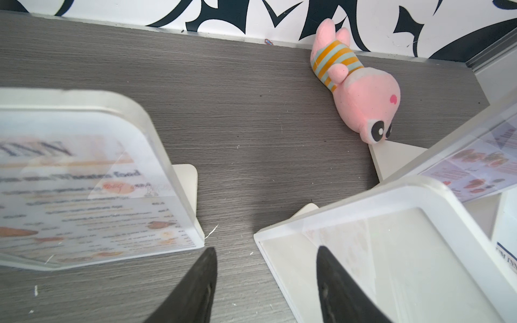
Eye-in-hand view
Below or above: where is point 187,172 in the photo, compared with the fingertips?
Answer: Above.
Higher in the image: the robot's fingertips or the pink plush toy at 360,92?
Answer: The pink plush toy at 360,92.
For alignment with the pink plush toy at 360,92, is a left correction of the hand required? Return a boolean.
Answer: False
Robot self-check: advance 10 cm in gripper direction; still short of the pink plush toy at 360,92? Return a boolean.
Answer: True
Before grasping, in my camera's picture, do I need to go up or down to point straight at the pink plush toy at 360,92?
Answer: Up.
